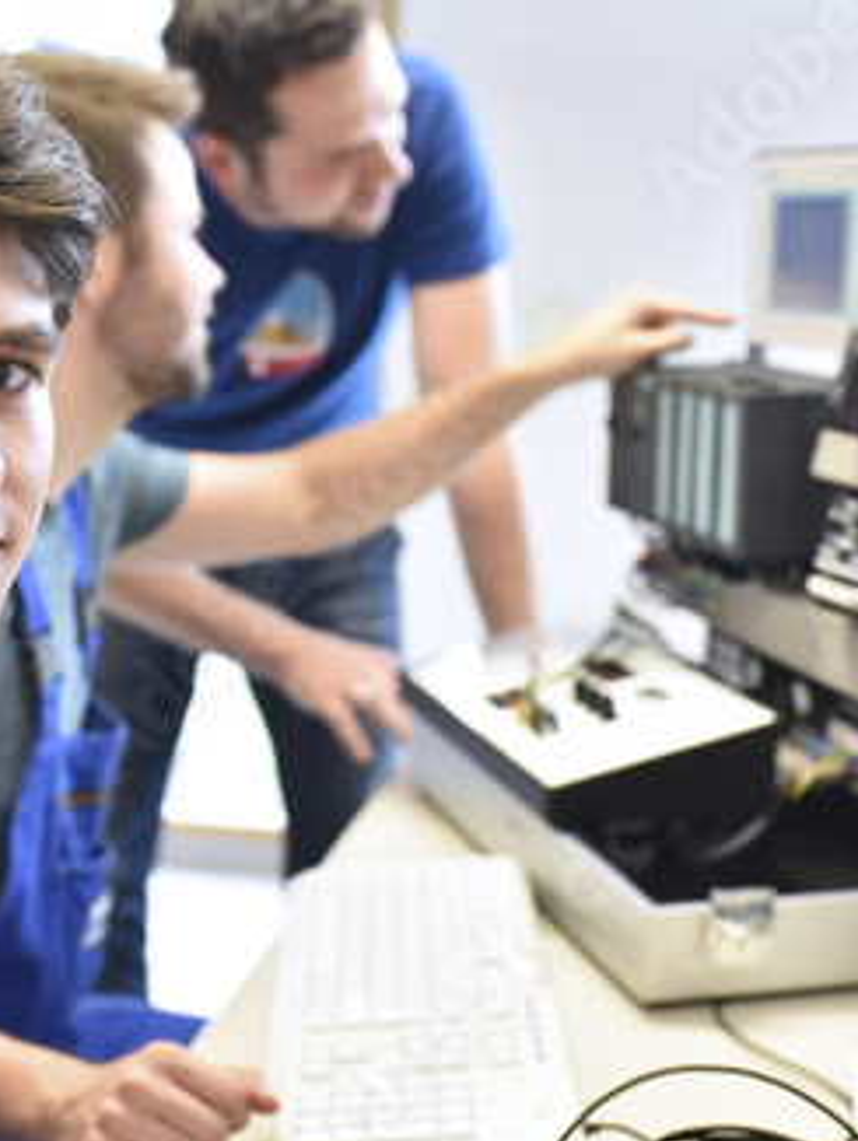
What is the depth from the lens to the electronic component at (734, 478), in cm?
135.4
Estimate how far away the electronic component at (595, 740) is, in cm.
124.3
